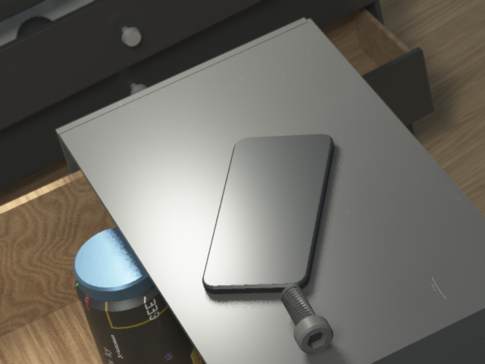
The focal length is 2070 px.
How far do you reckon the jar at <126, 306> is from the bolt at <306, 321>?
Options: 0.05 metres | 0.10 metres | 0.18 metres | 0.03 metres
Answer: 0.18 metres
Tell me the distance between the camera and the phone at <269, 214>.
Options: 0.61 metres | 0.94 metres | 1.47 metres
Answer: 1.47 metres
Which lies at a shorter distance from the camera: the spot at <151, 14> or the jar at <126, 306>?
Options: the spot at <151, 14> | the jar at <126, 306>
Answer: the jar at <126, 306>
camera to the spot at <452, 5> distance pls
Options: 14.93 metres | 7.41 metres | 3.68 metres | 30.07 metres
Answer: 3.68 metres
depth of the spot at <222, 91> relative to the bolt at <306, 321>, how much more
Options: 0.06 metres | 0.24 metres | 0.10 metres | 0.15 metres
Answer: 0.24 metres
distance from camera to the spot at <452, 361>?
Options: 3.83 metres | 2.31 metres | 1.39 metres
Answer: 1.39 metres
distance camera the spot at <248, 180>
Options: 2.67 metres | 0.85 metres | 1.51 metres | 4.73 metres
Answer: 1.51 metres
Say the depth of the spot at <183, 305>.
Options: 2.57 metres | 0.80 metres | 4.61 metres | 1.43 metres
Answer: 1.43 metres
